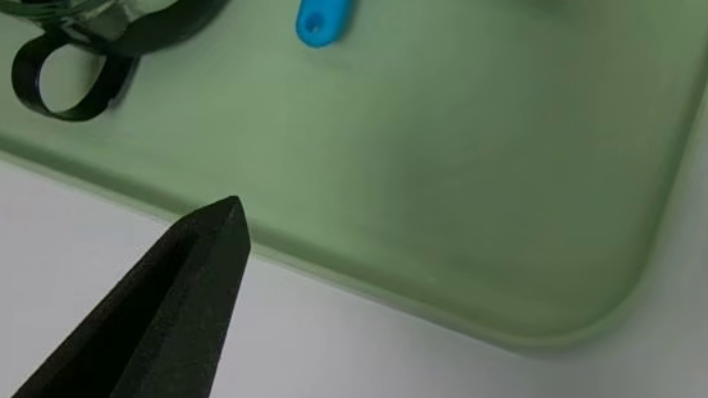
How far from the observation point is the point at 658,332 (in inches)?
8.70

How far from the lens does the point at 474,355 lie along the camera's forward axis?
241mm

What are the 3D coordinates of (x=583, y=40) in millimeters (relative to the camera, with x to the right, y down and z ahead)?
(68, -47, 242)

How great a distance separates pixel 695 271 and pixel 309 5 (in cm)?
13.7

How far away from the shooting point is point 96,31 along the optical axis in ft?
0.869

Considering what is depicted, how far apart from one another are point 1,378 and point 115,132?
0.311 ft

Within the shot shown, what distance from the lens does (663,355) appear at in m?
0.219

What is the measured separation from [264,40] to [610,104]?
11.6 centimetres

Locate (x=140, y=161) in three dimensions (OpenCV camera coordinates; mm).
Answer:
(-70, -12, 297)

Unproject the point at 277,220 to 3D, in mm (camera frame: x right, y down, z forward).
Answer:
(-23, 7, 273)

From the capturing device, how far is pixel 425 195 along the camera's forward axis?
254mm

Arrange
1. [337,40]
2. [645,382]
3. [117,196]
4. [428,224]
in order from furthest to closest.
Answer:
[117,196] > [337,40] > [428,224] > [645,382]

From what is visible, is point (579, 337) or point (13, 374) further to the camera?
point (13, 374)

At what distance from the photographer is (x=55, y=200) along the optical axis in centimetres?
31.0

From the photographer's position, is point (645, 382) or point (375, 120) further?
point (375, 120)

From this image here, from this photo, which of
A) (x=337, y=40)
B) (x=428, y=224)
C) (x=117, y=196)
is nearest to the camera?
(x=428, y=224)

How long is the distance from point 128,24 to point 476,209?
0.384 ft

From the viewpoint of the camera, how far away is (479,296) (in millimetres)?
243

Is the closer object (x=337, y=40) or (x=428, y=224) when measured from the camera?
(x=428, y=224)

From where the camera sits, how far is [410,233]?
0.834 feet

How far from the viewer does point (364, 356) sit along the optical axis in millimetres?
255

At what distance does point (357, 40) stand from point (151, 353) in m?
0.191

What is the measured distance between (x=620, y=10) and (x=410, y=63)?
6.6 centimetres
